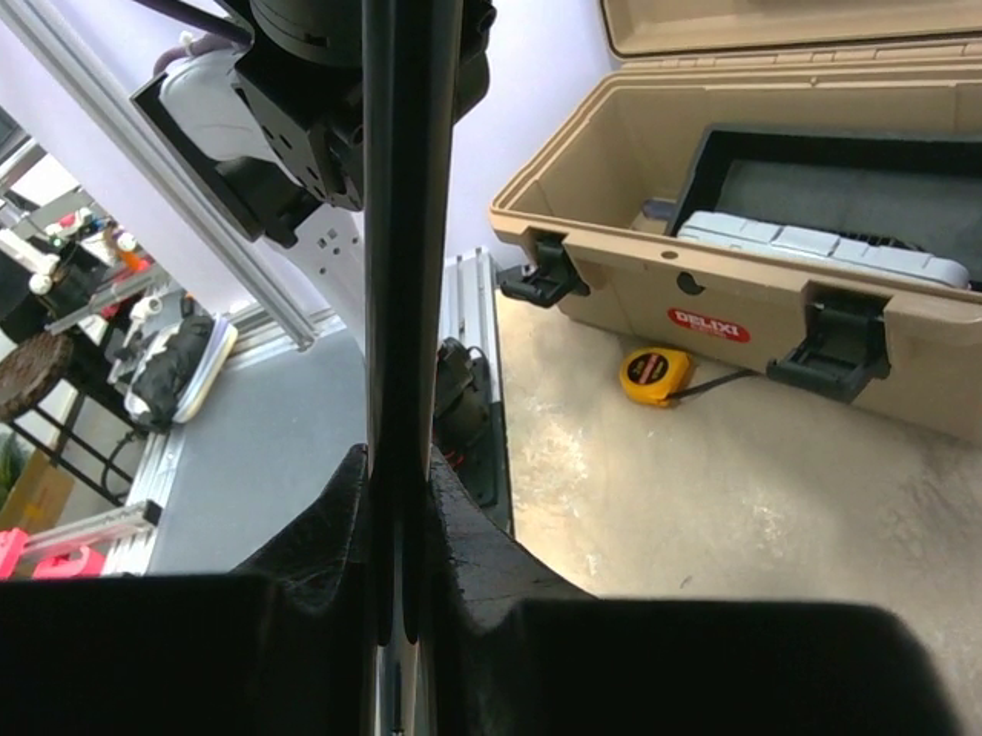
If this photo were converted to a disparity image with closer points shown lighter, which would be darker, the shaft or the yellow tape measure? the yellow tape measure
If a hook dragged the yellow tape measure horizontally until it reached the nearer side edge of the picture, would it move right or left? right
If the shaft is to end up where the yellow tape measure is now, must it go right or left in the camera view? right
